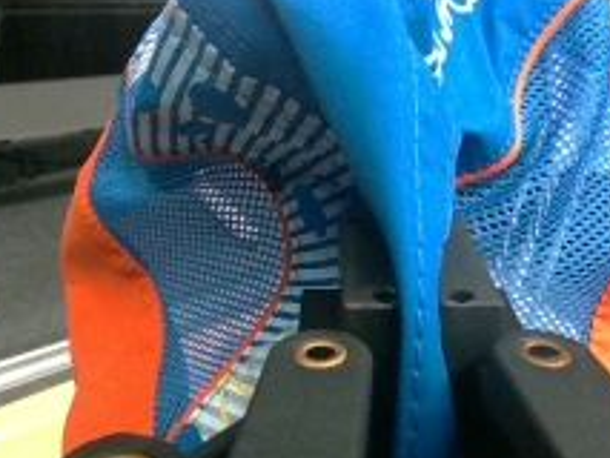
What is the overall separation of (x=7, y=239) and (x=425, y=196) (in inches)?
71.54

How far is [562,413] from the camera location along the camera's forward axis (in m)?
0.062

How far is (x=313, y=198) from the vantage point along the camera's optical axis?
0.383 ft

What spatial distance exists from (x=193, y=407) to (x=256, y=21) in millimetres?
73

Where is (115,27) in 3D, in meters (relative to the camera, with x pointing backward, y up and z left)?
(-1.948, 0.625, 0.580)

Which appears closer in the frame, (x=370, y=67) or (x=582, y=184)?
(x=370, y=67)

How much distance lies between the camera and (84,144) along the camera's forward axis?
2.200 meters

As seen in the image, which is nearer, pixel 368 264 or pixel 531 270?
pixel 368 264

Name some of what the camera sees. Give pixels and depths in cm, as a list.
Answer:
- cap (362, 64): 9.1 cm

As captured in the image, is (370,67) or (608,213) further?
(608,213)

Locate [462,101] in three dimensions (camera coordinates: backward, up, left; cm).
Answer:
(-12.4, 2.6, -3.2)

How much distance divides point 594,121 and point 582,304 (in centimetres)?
4.3

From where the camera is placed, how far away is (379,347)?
3.27 inches

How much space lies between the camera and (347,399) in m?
0.066

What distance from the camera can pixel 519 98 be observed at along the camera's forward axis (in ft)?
0.453

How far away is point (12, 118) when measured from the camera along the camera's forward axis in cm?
163.8

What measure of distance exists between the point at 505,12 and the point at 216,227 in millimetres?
84

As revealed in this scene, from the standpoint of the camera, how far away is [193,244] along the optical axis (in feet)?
0.427
